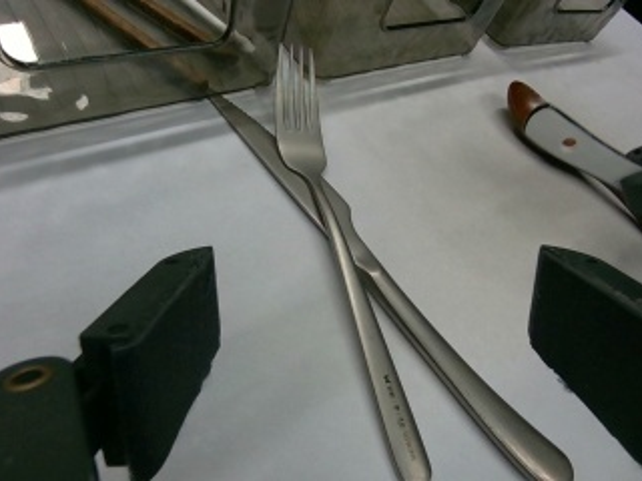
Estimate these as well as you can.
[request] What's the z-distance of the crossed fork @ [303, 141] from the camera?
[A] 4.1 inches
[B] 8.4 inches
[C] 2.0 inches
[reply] B
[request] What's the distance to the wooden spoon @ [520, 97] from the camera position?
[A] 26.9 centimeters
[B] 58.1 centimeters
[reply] A
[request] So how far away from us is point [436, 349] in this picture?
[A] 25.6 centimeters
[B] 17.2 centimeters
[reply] B
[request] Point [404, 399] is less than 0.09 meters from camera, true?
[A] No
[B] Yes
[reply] A
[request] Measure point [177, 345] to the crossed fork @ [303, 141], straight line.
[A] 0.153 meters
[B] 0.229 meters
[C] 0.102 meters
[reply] A
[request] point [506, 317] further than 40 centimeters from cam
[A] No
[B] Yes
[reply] A
